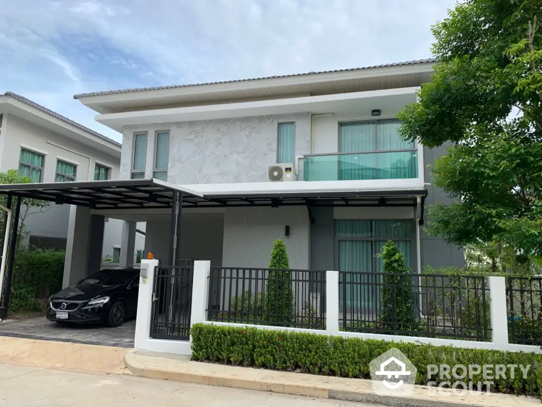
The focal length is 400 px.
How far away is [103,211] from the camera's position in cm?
1326

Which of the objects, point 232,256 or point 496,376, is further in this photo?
point 232,256

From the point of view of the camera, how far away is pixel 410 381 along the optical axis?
5949mm

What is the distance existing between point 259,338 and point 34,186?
6.29 metres

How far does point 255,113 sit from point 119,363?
25.3 feet

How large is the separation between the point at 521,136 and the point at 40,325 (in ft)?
36.5

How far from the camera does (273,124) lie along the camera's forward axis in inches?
470

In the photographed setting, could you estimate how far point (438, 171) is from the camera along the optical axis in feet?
22.0

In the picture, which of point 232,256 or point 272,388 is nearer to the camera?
point 272,388

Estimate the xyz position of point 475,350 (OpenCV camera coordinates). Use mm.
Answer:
(3047, 2191, 5895)

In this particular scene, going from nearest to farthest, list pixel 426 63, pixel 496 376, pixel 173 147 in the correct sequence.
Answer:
1. pixel 496 376
2. pixel 426 63
3. pixel 173 147

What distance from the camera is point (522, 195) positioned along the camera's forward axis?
6.27 meters

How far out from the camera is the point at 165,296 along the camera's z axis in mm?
7715

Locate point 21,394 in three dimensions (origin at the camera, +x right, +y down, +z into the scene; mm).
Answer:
(-3458, 2647, 5484)

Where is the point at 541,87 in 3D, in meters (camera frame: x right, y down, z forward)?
(3.82, -1.65, 5.60)

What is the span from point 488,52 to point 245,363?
650 centimetres

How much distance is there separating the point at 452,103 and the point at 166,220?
1102 cm

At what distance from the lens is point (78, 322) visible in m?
9.49

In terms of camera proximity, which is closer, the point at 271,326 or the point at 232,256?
the point at 271,326

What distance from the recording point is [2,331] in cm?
901

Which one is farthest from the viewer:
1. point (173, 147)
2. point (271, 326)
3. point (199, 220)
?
point (199, 220)

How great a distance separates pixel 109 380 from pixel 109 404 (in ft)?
4.16

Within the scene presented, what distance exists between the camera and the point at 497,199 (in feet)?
20.7
